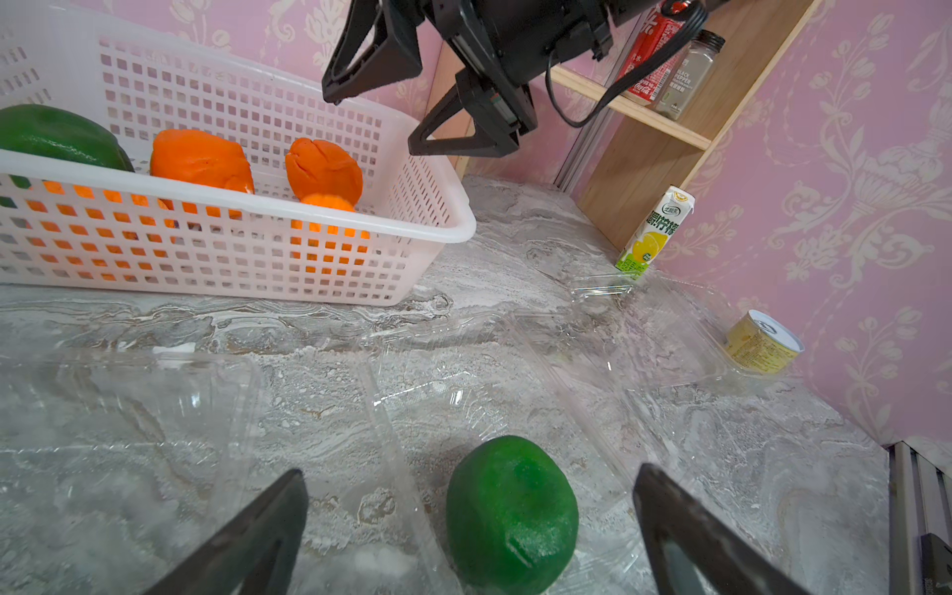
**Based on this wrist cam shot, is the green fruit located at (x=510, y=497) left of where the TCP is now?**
nope

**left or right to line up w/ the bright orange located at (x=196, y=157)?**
left

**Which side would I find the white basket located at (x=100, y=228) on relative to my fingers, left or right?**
left

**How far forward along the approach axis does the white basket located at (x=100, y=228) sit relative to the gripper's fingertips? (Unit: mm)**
about 116 millimeters

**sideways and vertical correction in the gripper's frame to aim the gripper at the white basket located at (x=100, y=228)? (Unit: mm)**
205 millimeters to the left, 35 millimeters up

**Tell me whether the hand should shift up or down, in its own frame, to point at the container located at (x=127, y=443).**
down

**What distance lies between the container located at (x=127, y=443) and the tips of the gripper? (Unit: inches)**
about 7.8 inches

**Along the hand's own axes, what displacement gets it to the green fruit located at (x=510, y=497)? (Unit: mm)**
19 millimeters to the right, 73 millimeters down, 44 millimeters forward

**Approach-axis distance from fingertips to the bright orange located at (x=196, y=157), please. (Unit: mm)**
about 207 millimeters

